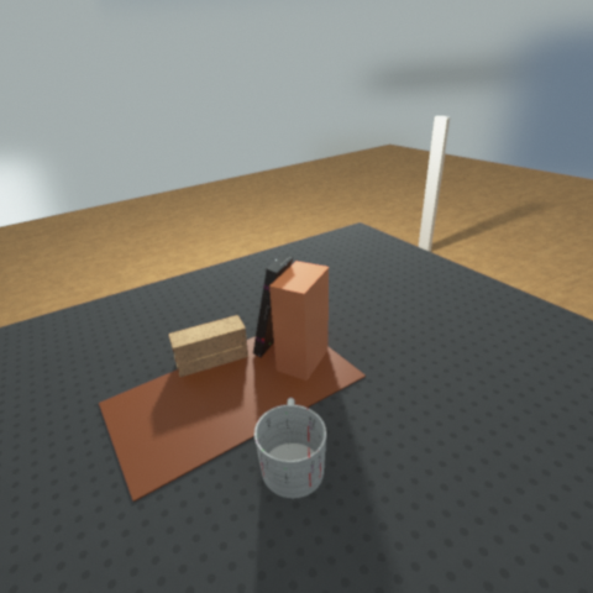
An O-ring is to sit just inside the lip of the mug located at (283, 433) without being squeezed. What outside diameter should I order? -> 8.5cm
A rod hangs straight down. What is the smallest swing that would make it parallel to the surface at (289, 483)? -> 3 deg
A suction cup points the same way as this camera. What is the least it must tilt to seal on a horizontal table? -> 59 deg
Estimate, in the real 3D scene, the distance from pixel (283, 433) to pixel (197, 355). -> 22.4cm
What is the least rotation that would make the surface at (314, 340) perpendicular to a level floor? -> 0 deg
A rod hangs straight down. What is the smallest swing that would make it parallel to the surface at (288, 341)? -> 0 deg
